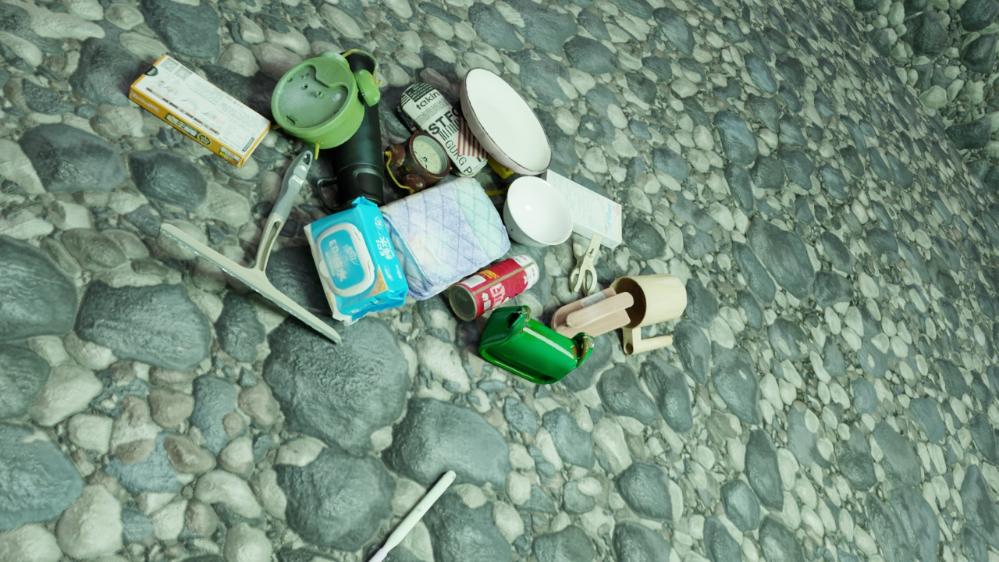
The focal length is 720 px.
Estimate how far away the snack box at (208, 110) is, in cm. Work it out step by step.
Edge pixels: (142, 73), (257, 146)
True span across the view ≈ 17.2 cm
Span in the image = √((257 - 142)² + (146 - 73)²) = 136 px
Depth = focal length × true span / span in the image = 720 × 17.2 / 136 = 91.1 cm
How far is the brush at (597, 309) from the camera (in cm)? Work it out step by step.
Edge pixels: (552, 328), (633, 299)
True span across the view ≈ 13.0 cm
Span in the image = √((633 - 552)² + (328 - 299)²) = 86 px
Depth = focal length × true span / span in the image = 720 × 13.0 / 86 = 108.8 cm
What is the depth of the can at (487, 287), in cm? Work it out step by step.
Edge pixels: (451, 309), (536, 263)
True span across the view ≈ 13.6 cm
Span in the image = √((536 - 451)² + (309 - 263)²) = 97 px
Depth = focal length × true span / span in the image = 720 × 13.6 / 97 = 100.9 cm
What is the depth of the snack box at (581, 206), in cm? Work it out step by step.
Edge pixels: (542, 178), (622, 217)
True span across the view ≈ 14.9 cm
Span in the image = √((622 - 542)² + (217 - 178)²) = 89 px
Depth = focal length × true span / span in the image = 720 × 14.9 / 89 = 120.5 cm
